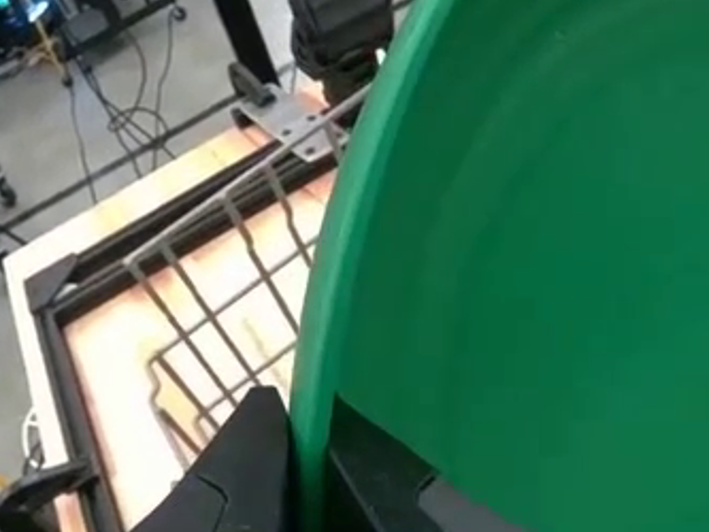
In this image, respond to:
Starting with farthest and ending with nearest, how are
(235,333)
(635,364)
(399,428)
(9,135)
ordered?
(9,135) > (235,333) > (635,364) > (399,428)

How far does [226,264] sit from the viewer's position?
2.081ft

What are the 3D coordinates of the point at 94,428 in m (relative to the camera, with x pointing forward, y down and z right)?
(0.515, 0.129, -0.205)

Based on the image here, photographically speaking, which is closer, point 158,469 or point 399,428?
point 399,428

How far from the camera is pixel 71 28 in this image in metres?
3.415

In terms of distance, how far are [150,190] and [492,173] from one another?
70.0 centimetres

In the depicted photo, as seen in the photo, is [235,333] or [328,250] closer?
[328,250]

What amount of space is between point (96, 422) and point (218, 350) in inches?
4.44

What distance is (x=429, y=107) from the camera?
0.113 m

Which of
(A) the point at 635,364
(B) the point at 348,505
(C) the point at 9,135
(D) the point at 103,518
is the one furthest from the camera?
(C) the point at 9,135

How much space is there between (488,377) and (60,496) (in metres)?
0.418

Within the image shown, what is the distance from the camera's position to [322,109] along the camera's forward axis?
2.449 ft

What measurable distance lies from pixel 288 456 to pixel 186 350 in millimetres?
498

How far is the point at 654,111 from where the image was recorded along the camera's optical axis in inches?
5.50

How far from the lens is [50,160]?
9.217 ft

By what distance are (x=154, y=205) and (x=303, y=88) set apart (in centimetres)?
21.3

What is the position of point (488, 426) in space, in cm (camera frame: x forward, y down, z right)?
(13.5, 3.1, 2.5)

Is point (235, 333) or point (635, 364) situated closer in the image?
point (635, 364)

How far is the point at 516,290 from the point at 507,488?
0.039 meters

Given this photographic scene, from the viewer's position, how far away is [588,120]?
5.25 inches

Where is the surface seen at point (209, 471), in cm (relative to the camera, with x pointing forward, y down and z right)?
(7.2, 2.2, -1.6)

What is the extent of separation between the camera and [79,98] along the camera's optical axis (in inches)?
126.63

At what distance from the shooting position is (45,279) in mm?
660
